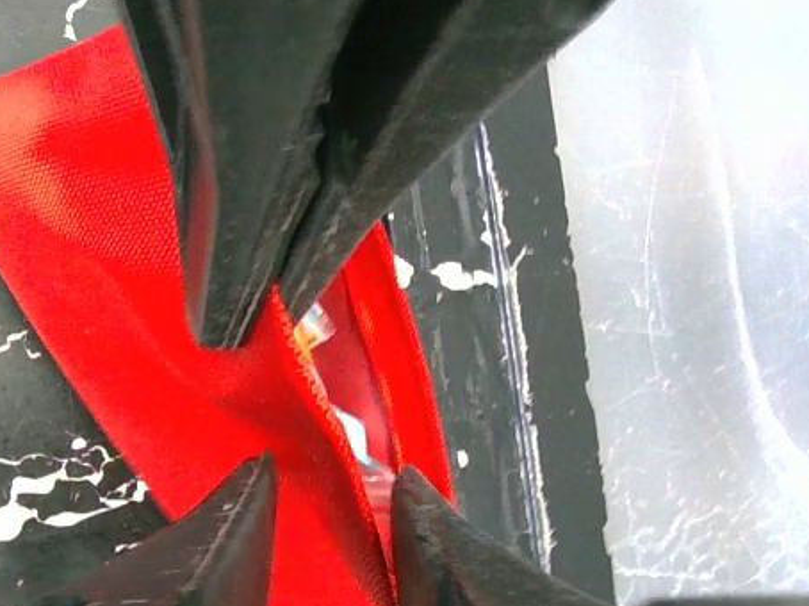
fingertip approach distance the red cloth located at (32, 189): 7cm
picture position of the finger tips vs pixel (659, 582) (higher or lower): higher
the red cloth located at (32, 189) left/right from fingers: left: 8cm
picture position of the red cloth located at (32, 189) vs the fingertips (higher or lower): higher
